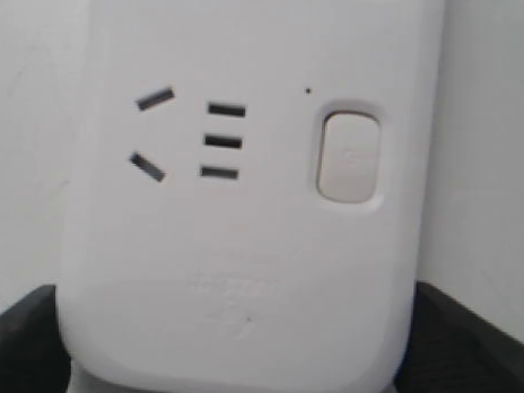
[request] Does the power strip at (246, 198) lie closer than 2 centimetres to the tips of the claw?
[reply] nope
